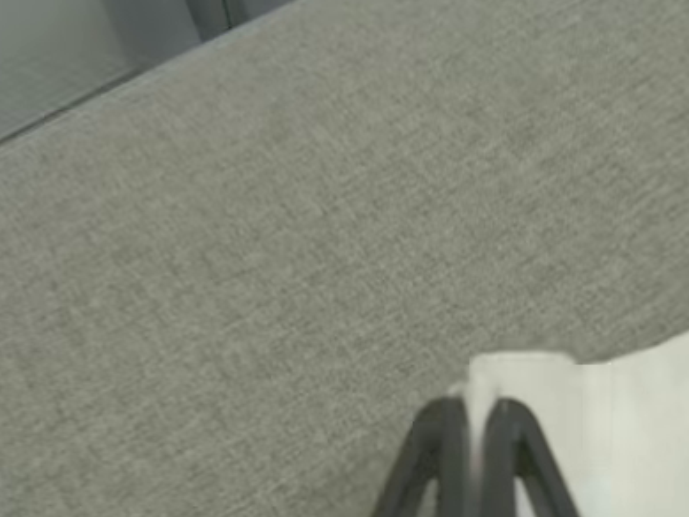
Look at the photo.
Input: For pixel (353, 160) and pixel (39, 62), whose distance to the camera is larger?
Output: pixel (39, 62)
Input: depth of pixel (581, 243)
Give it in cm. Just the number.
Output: 16.2
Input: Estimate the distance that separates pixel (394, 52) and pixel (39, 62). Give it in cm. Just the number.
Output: 37.0
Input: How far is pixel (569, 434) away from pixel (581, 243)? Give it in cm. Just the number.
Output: 4.0
